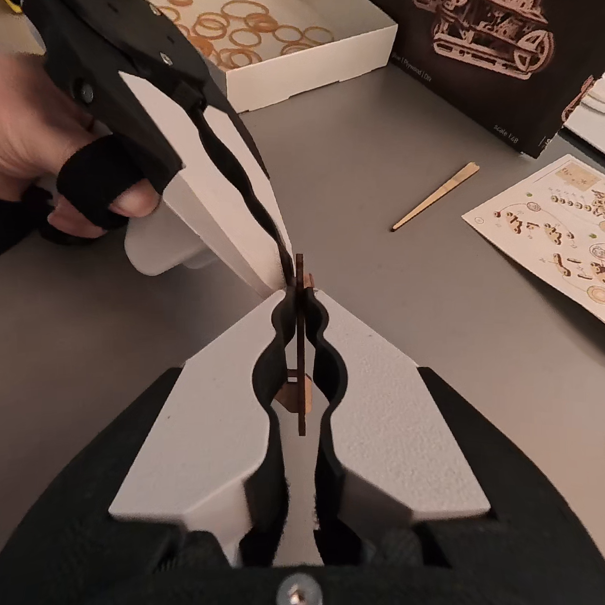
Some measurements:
The depth at the spot at pixel (352, 501) is 6.8 centimetres.
The depth at the spot at pixel (267, 350) is 10.1 centimetres.
The depth at the spot at pixel (507, 20) is 28.9 centimetres.
The depth at the spot at pixel (421, 351) is 22.1 centimetres.
The depth at the spot at pixel (495, 268) is 26.1 centimetres.
The depth at the spot at pixel (224, 424) is 7.9 centimetres.
From where the picture was taken, the spot at pixel (376, 161) is about 30.2 centimetres away.
Measured in 3D, the distance from the spot at pixel (421, 351) to the spot at pixel (495, 268) is 8.8 centimetres.
